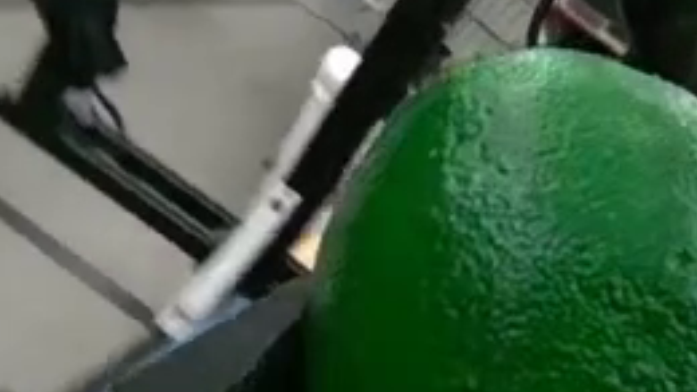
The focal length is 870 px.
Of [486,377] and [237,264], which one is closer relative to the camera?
[486,377]

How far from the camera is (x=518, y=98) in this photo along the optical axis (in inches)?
3.47

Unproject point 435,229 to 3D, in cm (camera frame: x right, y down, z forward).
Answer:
(0.8, 0.3, 8.2)

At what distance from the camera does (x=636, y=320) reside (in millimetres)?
75

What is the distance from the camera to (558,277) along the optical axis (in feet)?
0.252

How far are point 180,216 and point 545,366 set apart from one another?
749 mm

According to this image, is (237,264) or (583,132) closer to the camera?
(583,132)

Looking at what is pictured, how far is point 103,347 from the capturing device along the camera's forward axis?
1.913 meters

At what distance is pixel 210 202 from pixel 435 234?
76.2 cm

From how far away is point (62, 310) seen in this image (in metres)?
1.944

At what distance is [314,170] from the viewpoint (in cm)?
73.3

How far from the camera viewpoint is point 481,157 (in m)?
0.085

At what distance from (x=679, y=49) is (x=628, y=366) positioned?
0.321m

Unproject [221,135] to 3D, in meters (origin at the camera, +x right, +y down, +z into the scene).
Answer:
(-0.403, -0.202, 2.964)

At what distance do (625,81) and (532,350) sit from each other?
0.033 meters

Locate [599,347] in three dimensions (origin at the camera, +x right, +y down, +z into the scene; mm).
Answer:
(22, 13, 74)

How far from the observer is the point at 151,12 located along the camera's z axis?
3.546 m

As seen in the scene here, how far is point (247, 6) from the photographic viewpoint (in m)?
4.299

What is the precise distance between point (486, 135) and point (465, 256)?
13 mm

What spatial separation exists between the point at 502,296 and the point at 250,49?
3818mm
